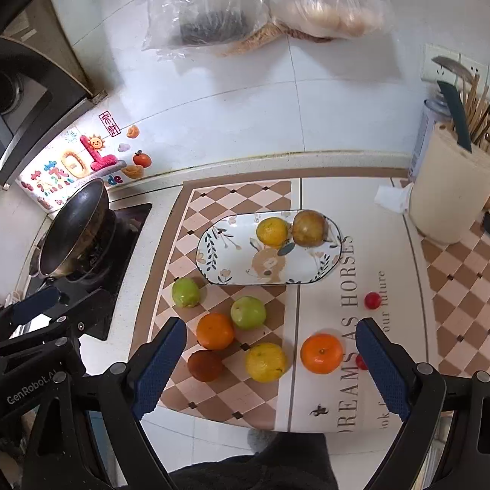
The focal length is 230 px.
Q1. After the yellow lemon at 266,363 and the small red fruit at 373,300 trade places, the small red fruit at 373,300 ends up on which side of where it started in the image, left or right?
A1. left

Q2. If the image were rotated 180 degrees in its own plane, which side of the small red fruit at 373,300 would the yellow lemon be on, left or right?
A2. right

